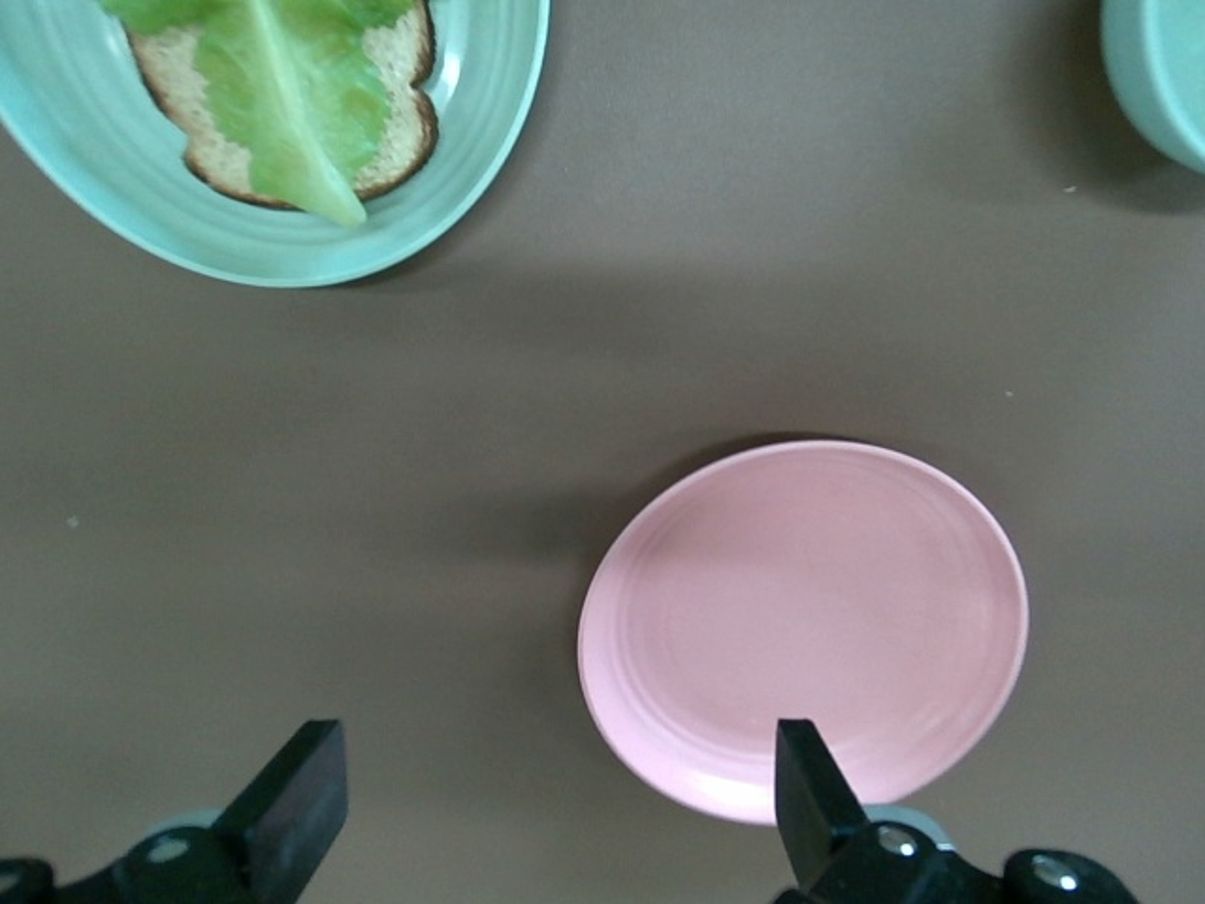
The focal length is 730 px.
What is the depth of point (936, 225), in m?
0.285
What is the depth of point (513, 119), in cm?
25.4
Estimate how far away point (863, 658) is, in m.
0.350
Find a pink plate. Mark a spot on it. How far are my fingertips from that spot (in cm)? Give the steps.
Where the fingertips would meet: pixel (562, 736), depth ~ 16.4 cm
Pink plate: pixel (804, 626), depth ~ 34.4 cm
Ahead = object depth - fingertip depth = 34.4 - 16.4 = 18.0 cm
Right of the fingertips ~ 10.3 cm
Down from the fingertips ~ 1.6 cm
Distance = sqrt(ahead**2 + right**2 + down**2) = sqrt(18.0**2 + 10.3**2 + 1.6**2) = 20.8 cm
